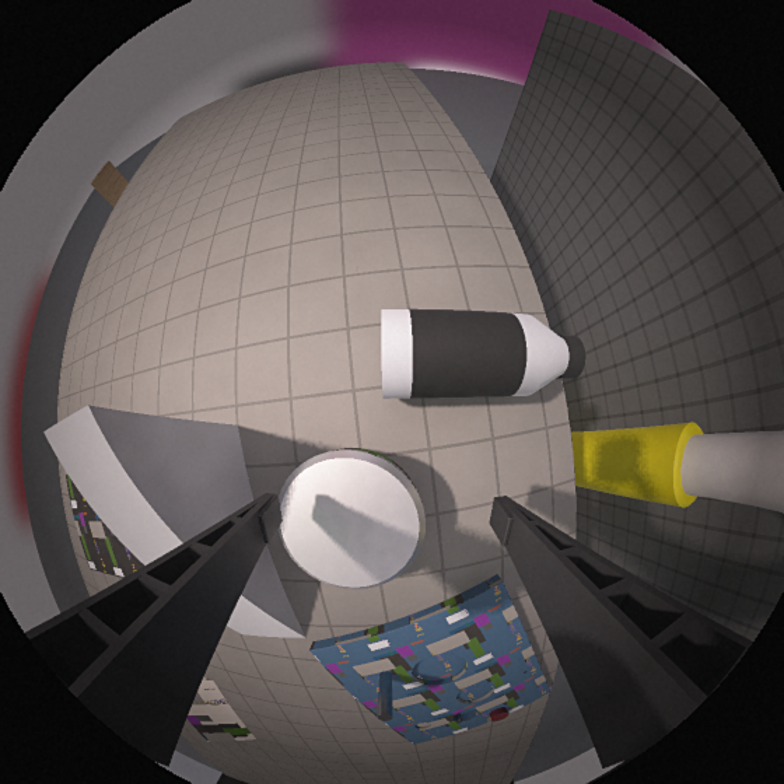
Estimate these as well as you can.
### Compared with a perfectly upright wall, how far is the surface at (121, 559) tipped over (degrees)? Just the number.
90

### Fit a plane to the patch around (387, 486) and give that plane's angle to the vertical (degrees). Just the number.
90

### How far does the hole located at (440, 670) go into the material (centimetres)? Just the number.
0.6

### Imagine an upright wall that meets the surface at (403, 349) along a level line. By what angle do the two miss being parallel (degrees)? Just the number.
78

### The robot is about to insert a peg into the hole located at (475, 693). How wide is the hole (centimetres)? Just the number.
3.5

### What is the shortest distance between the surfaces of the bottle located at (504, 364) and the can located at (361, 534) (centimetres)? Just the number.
3.1

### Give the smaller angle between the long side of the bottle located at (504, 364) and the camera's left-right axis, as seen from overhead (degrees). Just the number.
1

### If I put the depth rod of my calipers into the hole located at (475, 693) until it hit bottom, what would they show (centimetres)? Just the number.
0.5

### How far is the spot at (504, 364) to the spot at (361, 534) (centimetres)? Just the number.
11.7

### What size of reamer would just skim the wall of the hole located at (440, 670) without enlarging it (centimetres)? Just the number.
4.5

